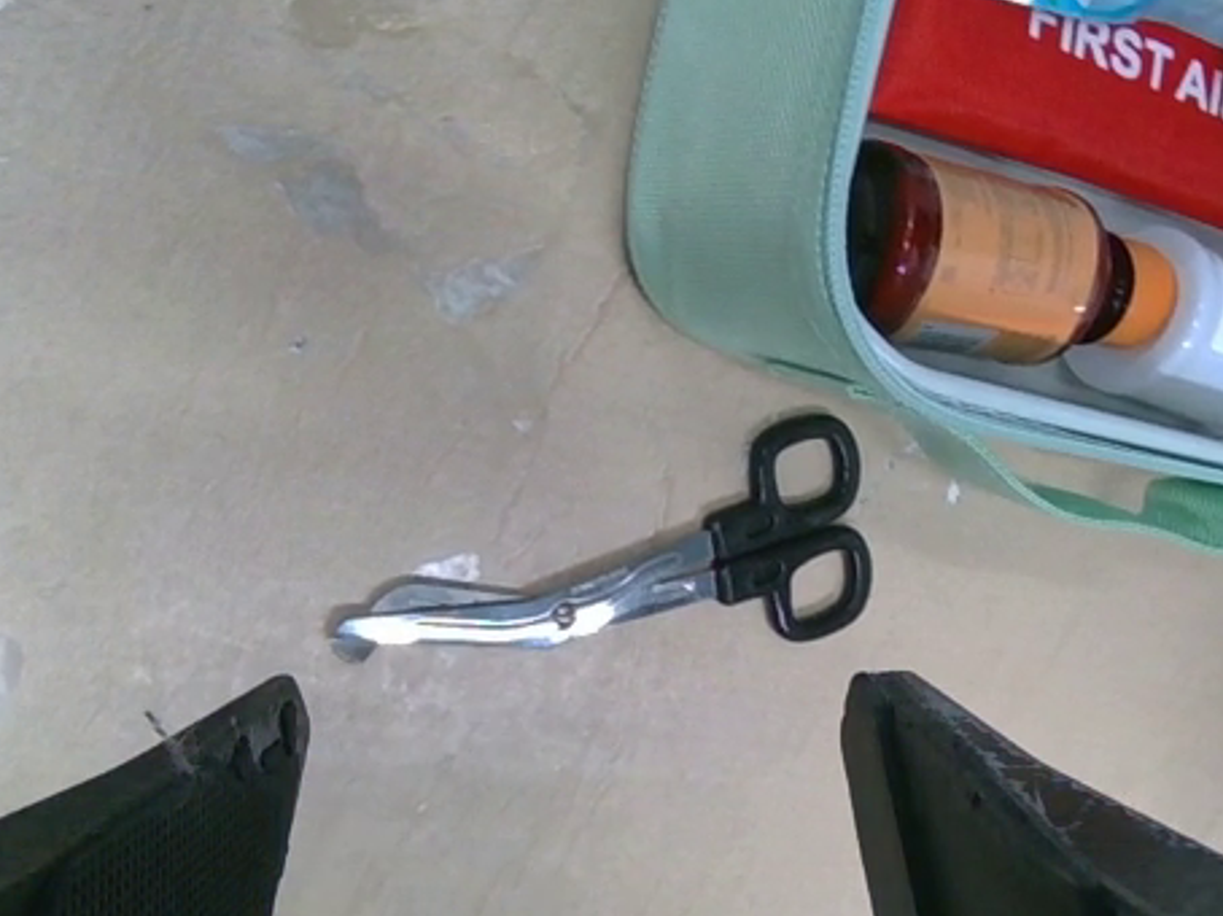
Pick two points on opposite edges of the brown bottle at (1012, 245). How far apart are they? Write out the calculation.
True size ≈ 4.1 cm
Edges: (983, 357), (1029, 183)
Apparent size = √((1029 - 983)² + (357 - 183)²) = 180 px
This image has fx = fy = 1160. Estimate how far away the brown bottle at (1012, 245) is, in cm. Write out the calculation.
Depth = focal length × true size / apparent size = 1160 × 4.1 / 180 = 26.4 cm
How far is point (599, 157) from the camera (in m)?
0.266
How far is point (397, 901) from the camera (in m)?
0.289
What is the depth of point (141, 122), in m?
0.223
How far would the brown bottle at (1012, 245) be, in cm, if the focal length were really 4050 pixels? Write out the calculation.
Depth = focal length × true size / apparent size = 4050 × 4.1 / 180 = 92.2 cm
